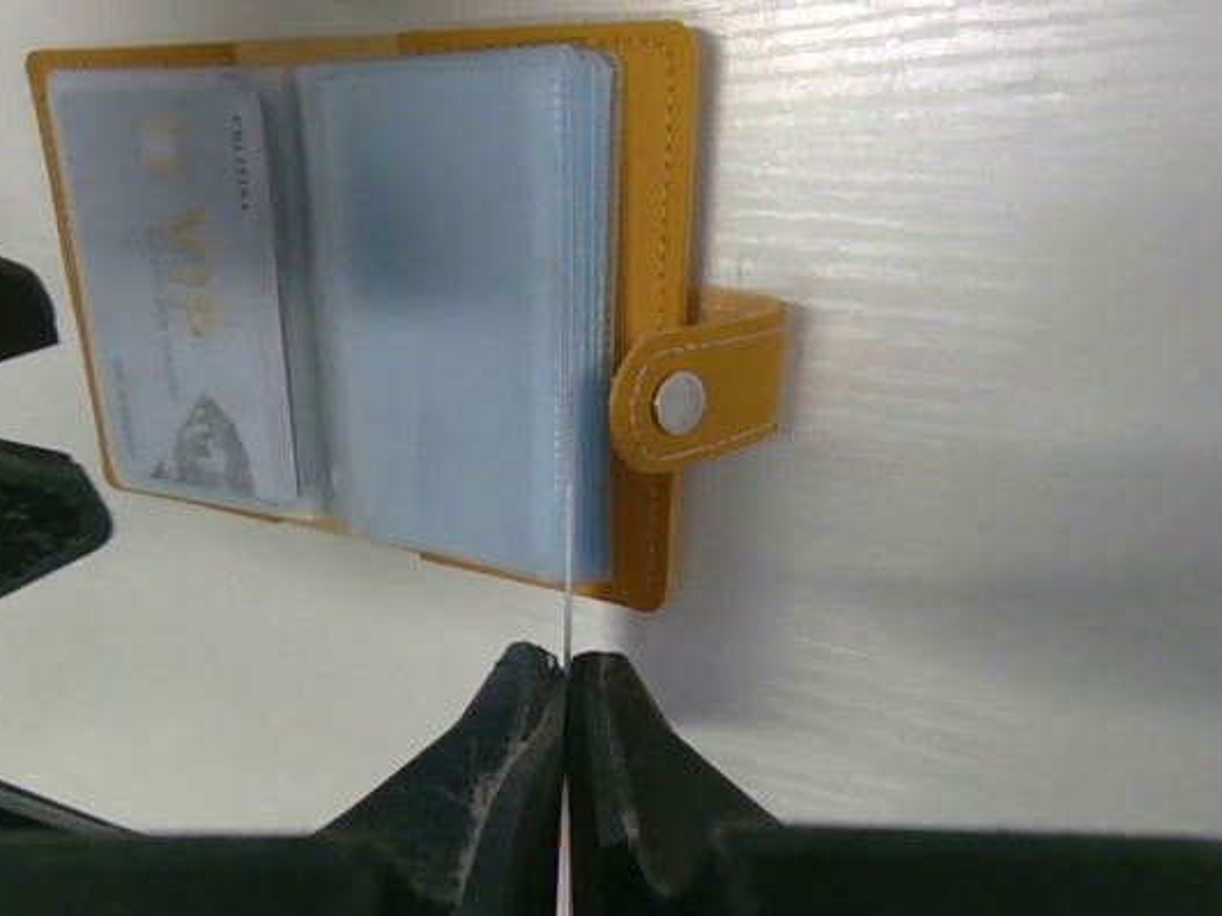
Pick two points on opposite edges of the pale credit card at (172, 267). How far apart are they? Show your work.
True size ≈ 9.3 cm
Opposite edges: (153, 72), (195, 498)
Apparent size = sqrt((195 - 153)^2 + (498 - 72)^2) = 428 px
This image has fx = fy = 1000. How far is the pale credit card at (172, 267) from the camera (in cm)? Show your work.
Distance = focal length * true size / apparent size = 1000 * 9.3 / 428 = 21.7 cm
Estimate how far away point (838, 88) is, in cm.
15.6
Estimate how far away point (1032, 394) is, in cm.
15.9
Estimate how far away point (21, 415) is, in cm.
27.3
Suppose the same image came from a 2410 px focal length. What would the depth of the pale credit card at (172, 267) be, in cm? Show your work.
Distance = focal length * true size / apparent size = 2410 * 9.3 / 428 = 52.4 cm
